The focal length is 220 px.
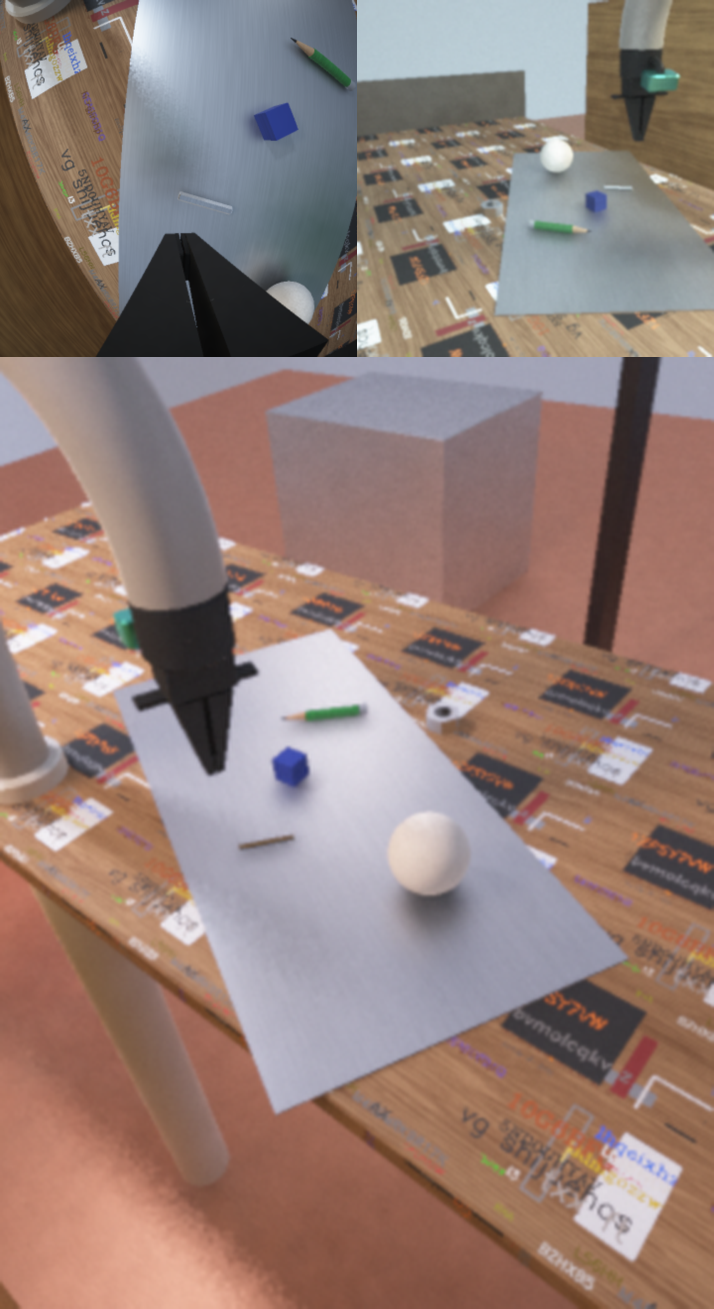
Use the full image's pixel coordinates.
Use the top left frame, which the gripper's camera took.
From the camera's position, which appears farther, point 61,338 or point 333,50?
point 61,338

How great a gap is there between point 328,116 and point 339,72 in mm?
52

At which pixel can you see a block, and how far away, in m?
[275,122], 0.164 m

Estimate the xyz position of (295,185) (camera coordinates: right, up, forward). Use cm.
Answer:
(12.1, -0.8, 20.2)

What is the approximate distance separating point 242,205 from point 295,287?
10.9 centimetres

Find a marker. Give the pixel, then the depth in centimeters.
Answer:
(326, 64), 17.0 centimeters

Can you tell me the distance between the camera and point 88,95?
0.580 feet

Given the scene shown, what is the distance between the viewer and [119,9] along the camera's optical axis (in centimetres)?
16.2

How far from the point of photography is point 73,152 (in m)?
0.18

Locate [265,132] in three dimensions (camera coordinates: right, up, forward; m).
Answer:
(0.078, 0.041, 0.181)

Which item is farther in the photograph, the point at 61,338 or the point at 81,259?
the point at 61,338

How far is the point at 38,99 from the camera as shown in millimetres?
173

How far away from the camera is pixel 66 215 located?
196 mm

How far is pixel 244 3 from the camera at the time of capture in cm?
16.5

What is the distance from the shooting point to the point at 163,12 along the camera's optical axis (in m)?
0.16

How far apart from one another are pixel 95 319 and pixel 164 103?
693 mm

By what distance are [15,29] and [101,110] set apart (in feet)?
0.52

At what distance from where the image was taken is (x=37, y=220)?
508 millimetres
